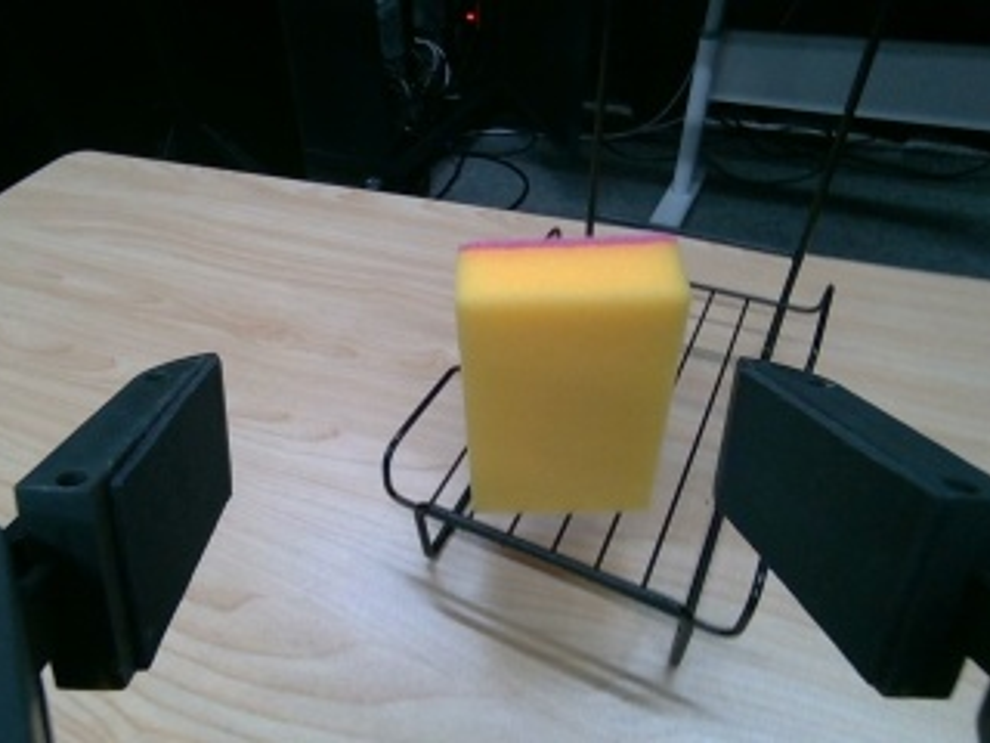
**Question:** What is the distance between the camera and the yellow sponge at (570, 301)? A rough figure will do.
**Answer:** Looks like 20 cm.

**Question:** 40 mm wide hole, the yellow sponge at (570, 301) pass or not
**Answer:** no

